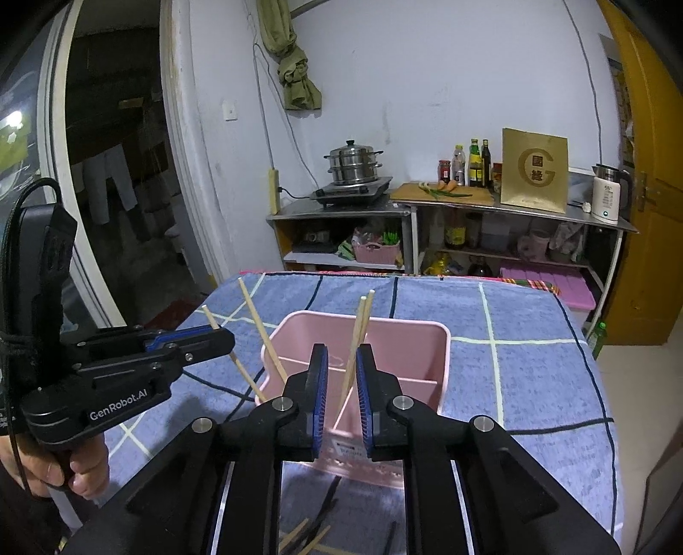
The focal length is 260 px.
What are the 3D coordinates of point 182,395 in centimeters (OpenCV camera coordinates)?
(-24.9, 17.1, 33.5)

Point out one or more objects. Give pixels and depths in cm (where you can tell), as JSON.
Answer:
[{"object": "chopstick", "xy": [357, 342]}, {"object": "pink divided holder", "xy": [444, 342], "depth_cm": 19.2}]

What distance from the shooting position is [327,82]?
4.081ft

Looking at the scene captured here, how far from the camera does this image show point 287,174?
139.8cm

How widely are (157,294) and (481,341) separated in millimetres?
2925

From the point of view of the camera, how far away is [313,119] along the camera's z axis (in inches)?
55.75

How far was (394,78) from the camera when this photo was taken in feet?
3.600

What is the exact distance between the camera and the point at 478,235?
1.257 meters

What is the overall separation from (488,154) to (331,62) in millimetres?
1059

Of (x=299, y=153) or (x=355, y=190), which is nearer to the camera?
(x=355, y=190)

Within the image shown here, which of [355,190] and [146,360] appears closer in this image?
[146,360]

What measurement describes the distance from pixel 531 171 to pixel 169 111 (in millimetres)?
1590

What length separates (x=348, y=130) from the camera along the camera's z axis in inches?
54.41

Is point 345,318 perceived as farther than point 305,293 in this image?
No

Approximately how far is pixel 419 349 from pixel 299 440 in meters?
0.177

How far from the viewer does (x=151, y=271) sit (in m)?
2.855

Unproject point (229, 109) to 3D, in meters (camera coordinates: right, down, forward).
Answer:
(-0.528, -0.847, 0.961)

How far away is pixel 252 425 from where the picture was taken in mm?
68
